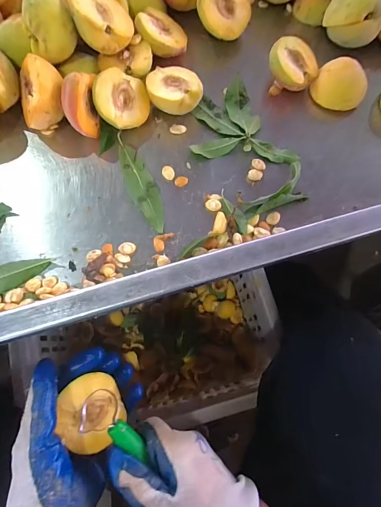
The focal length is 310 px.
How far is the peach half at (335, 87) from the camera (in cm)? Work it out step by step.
Opposite edges: (309, 86), (367, 86)
Physical span ~ 6.6 cm
Apparent span = 367 - 309 = 58 px
Distance from the camera = focal length * physical span / apparent span = 310 * 6.6 / 58 = 35.3 cm
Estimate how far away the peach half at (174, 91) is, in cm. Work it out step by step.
Opposite edges: (146, 88), (203, 88)
Physical span ~ 6.3 cm
Apparent span = 203 - 146 = 57 px
Distance from the camera = focal length * physical span / apparent span = 310 * 6.3 / 57 = 34.3 cm
